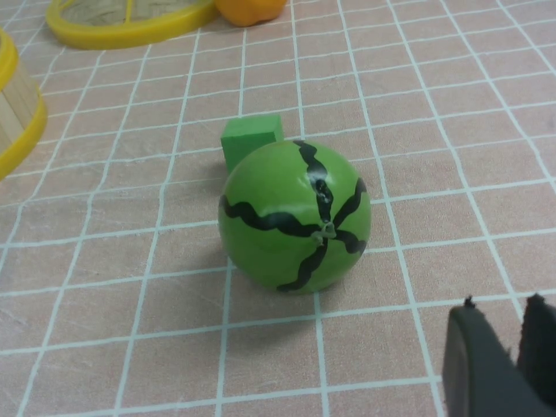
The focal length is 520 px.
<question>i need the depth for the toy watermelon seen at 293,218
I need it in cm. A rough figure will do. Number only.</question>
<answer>23</answer>
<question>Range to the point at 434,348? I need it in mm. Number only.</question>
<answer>249</answer>
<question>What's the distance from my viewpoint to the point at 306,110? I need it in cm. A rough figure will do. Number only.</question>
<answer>41</answer>
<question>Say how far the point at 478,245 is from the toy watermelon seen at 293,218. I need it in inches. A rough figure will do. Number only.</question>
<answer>5</answer>
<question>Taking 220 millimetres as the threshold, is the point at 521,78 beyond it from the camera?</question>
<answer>Yes</answer>
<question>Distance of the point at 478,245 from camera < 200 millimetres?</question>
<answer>No</answer>
